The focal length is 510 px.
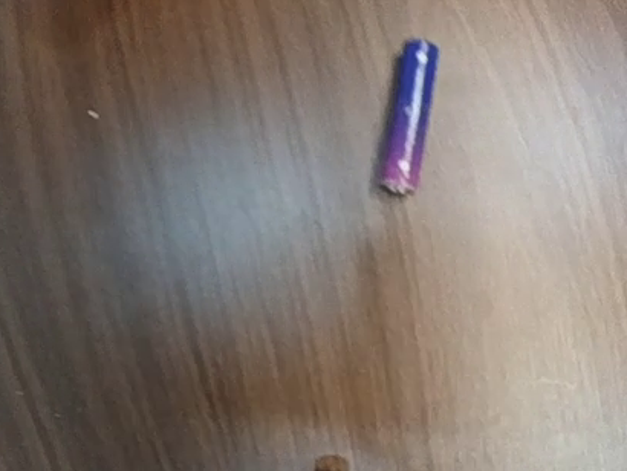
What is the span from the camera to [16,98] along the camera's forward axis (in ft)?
0.481

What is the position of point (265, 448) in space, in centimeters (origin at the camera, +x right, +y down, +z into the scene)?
(-1.3, 6.1, 13.9)

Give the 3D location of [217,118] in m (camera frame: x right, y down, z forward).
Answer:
(-0.027, -0.034, 0.144)

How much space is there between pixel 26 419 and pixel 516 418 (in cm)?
15.5

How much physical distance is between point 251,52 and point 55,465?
0.473ft

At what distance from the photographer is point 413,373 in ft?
0.455

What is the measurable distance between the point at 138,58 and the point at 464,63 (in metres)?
0.097

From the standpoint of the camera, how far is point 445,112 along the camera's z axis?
141mm

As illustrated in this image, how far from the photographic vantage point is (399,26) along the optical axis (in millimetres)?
143

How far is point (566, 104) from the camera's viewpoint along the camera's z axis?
0.461 ft

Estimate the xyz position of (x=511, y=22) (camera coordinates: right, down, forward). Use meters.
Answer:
(0.061, -0.066, 0.142)

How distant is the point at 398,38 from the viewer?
0.469 feet

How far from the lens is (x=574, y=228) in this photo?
0.139m

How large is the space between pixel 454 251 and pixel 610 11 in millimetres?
99

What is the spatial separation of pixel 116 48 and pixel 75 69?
15 millimetres

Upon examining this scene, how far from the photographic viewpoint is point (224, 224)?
14.2cm

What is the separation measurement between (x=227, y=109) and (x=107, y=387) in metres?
0.090

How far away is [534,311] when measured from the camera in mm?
138
